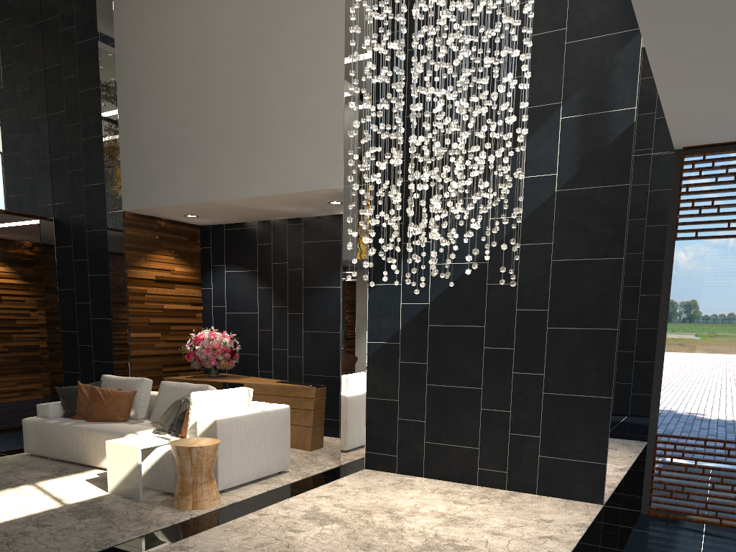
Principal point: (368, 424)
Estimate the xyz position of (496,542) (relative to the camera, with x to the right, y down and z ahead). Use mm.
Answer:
(889, 814, 4295)

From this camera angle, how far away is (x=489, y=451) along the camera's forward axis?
224 inches

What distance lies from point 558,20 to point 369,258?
245 centimetres

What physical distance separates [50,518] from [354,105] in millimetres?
3715

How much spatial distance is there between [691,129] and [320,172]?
3375 millimetres

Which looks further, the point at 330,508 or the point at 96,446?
the point at 96,446

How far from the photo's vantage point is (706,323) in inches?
184

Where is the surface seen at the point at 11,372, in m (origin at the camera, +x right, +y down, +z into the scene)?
(-6.30, -0.92, 10.95)

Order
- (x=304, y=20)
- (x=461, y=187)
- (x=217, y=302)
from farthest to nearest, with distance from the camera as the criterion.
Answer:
(x=217, y=302) > (x=304, y=20) > (x=461, y=187)

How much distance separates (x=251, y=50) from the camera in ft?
21.0

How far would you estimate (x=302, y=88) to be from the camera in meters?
6.15

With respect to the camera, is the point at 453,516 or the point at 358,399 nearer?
the point at 453,516

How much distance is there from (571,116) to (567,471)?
114 inches

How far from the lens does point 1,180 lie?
25.1 ft

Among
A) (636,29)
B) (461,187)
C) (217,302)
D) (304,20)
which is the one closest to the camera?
(461,187)

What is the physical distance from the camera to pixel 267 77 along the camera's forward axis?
6345mm

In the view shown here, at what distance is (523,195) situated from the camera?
5233 millimetres

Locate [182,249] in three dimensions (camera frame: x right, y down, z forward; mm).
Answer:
(-2547, -2401, 8495)

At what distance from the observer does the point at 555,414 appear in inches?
210

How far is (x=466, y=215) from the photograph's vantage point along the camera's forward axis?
197 inches

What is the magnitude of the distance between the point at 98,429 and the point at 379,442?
2.77m

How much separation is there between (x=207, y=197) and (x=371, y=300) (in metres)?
2.43
